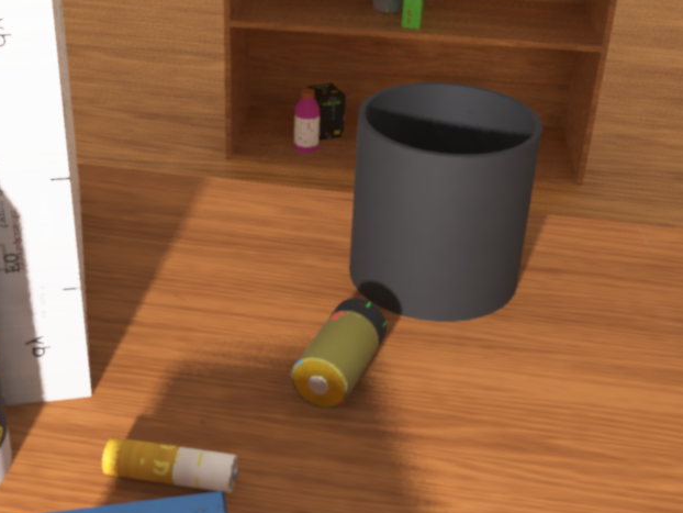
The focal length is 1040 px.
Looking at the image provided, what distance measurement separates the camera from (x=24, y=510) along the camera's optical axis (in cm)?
38.7

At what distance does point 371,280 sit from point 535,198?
1836mm

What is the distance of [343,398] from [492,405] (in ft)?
0.219

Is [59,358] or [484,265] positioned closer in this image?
[59,358]

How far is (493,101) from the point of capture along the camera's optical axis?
1.725ft

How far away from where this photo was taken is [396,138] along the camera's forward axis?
1.770 ft

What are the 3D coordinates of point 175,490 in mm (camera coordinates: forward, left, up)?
(399, 64, -90)

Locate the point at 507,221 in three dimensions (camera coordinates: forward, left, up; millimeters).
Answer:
(487, -78, 16)

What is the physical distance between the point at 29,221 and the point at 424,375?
18.5 cm

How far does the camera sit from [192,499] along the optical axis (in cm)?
30.2

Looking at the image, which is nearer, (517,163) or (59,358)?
(59,358)

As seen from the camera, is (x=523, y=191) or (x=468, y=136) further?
(x=468, y=136)

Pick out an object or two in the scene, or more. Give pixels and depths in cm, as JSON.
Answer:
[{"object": "battery", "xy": [338, 354], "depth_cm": 43.7}, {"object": "mug", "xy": [441, 204], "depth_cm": 47.1}]

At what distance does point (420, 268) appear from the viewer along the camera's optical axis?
1.610ft

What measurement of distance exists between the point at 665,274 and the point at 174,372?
26.6 centimetres

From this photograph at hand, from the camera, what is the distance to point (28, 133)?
0.377 metres

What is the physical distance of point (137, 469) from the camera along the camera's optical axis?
1.298ft

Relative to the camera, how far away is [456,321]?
0.505 m
